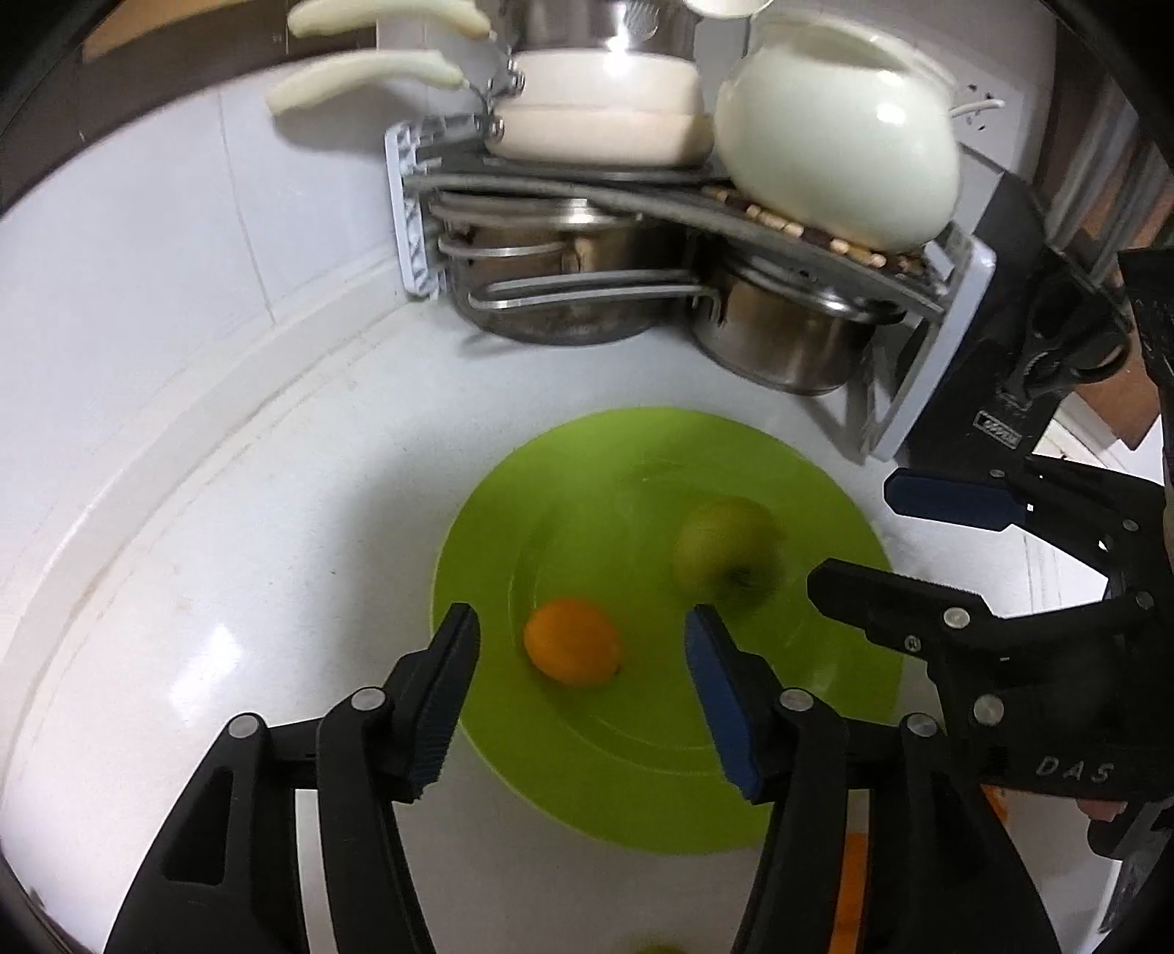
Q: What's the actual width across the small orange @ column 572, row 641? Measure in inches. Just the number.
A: 1.4
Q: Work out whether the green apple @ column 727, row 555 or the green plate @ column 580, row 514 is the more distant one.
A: green plate
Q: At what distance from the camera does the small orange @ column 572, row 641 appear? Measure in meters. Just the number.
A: 0.157
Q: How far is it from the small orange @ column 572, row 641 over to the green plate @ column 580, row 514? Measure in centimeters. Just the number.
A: 8.1
